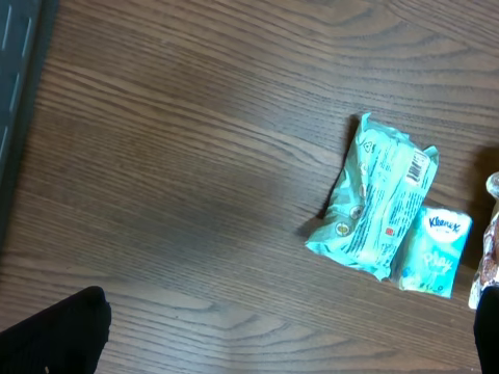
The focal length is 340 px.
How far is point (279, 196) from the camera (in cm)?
29.5
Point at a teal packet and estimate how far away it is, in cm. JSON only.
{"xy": [389, 171], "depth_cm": 27.3}
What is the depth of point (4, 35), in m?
0.196
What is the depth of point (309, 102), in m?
0.286
